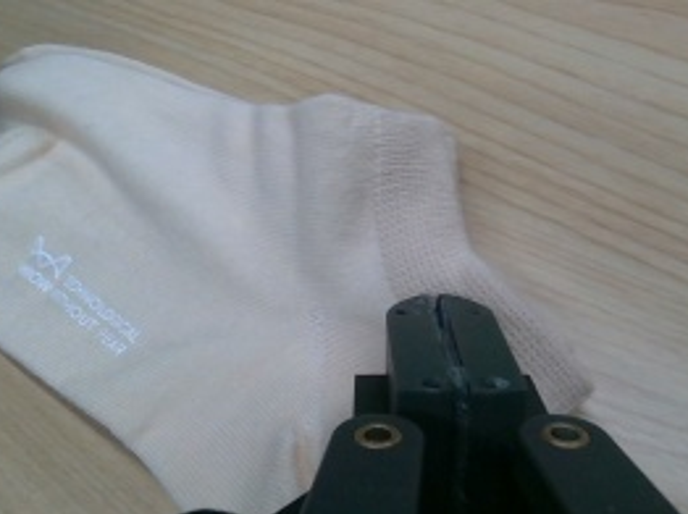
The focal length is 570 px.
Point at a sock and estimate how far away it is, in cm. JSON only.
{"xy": [177, 237], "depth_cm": 13.0}
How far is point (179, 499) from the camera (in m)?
0.095
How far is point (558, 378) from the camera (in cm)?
9.6
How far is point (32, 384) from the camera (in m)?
0.130
